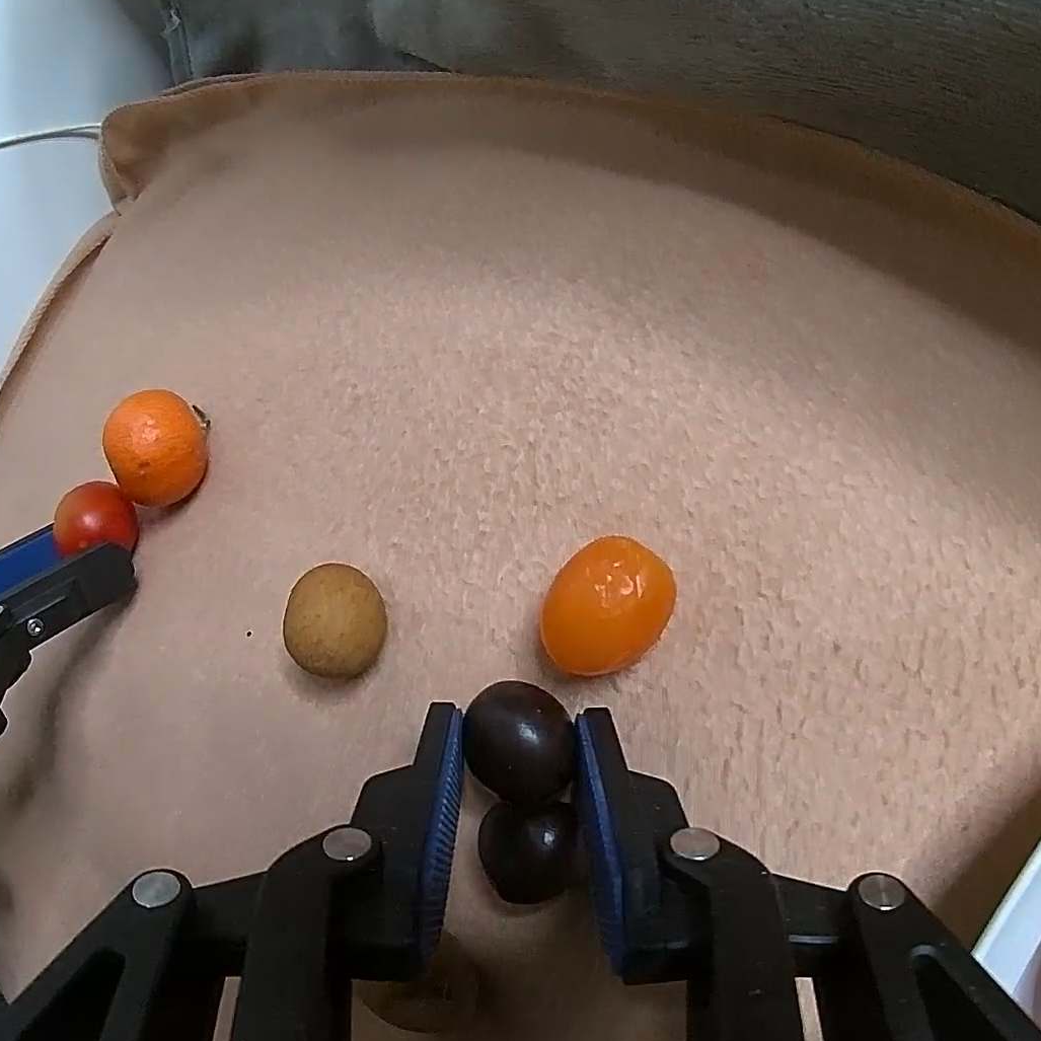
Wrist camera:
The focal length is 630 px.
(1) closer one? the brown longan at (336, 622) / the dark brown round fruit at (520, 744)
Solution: The dark brown round fruit
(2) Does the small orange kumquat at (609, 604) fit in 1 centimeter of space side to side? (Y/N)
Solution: N
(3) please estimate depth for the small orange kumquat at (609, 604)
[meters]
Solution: 0.115 meters
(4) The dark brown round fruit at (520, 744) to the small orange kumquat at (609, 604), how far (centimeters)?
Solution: 3.1 centimeters
